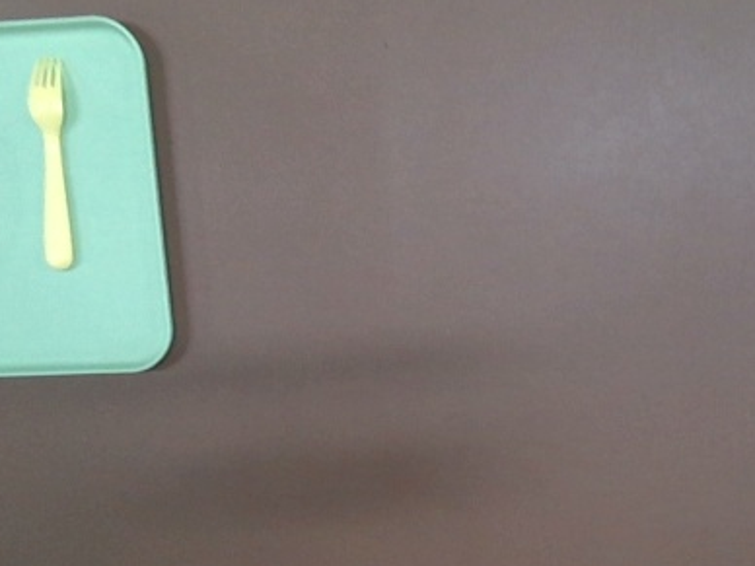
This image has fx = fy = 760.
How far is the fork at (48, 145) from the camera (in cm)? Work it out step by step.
Physical size ≈ 15.7 cm
Endpoints: (44, 59), (56, 269)
Size in the image = sqrt((56 - 44)^2 + (269 - 59)^2) = 210 px
Depth = focal length * physical size / size in the image = 760 * 15.7 / 210 = 56.8 cm
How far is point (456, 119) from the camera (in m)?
0.553
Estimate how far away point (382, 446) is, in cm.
59.9
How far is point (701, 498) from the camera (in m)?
0.590
